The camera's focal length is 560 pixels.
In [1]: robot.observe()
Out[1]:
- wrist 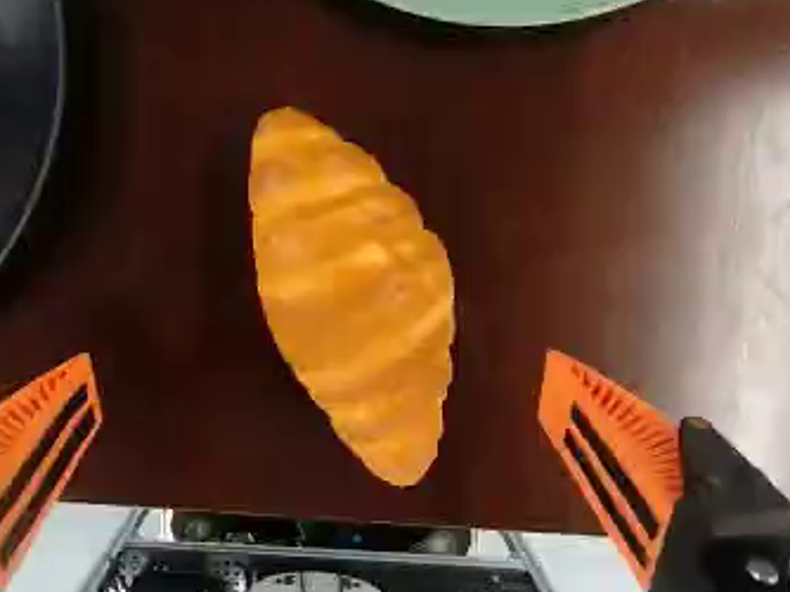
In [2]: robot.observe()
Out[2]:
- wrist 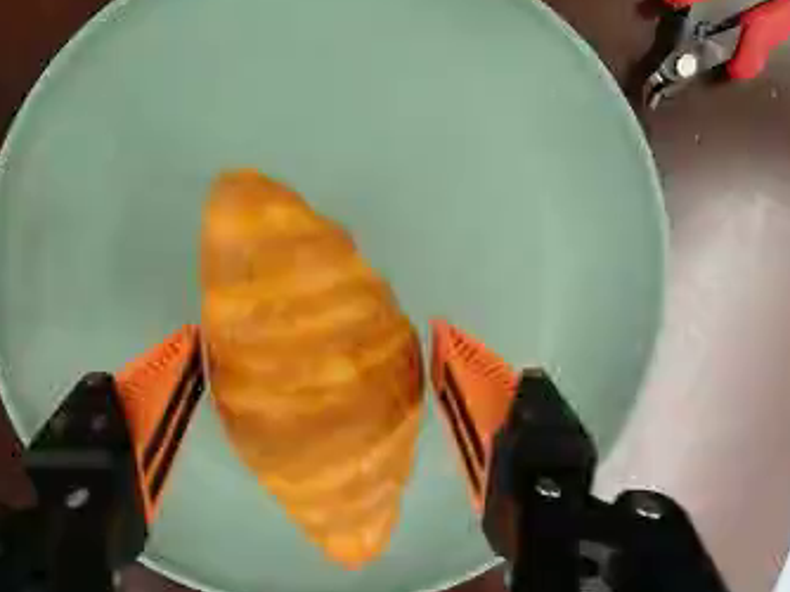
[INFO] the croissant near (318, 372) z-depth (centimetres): 15.6
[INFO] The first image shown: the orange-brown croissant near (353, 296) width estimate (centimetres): 6.7
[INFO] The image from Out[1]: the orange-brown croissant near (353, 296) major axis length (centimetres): 12.2
